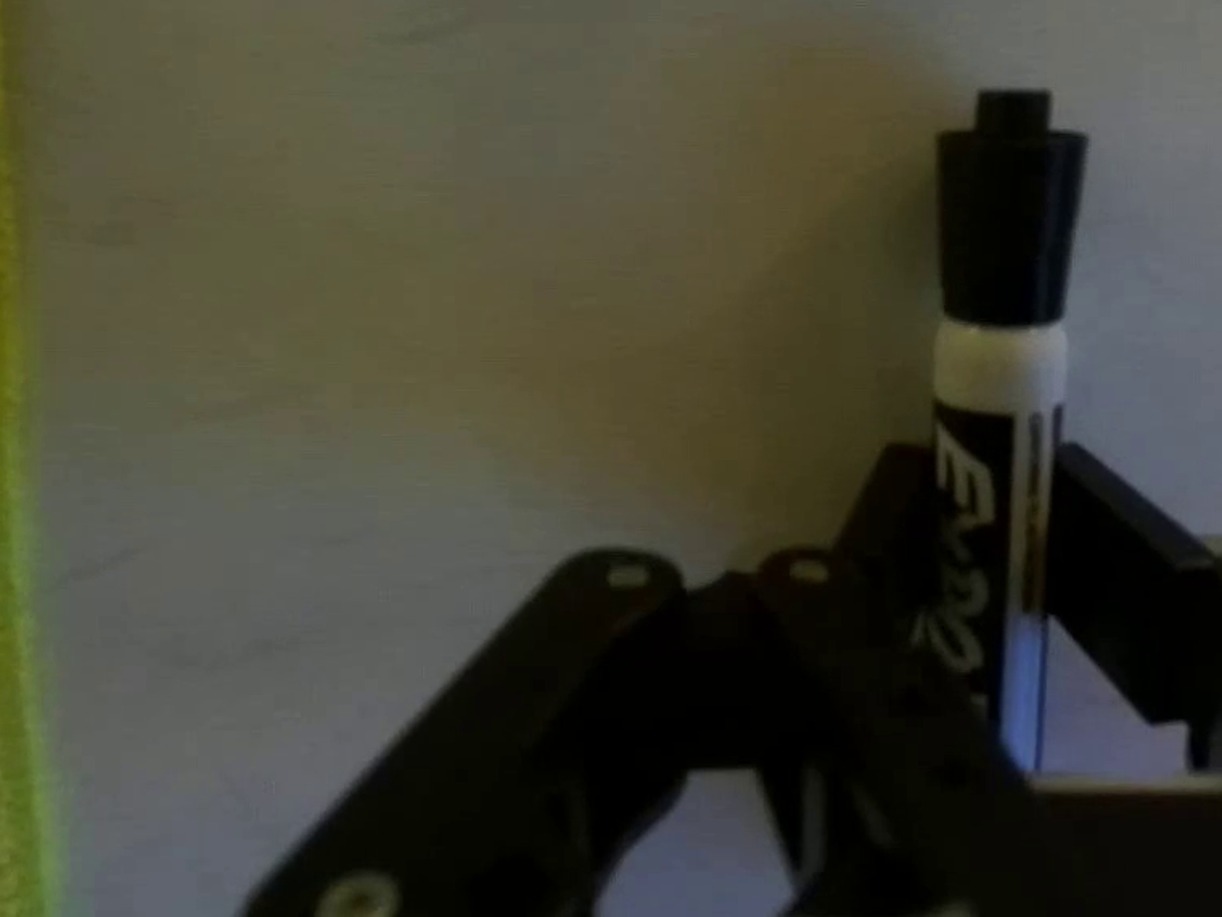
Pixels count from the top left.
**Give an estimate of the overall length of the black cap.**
2.8 cm

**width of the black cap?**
1.6 cm

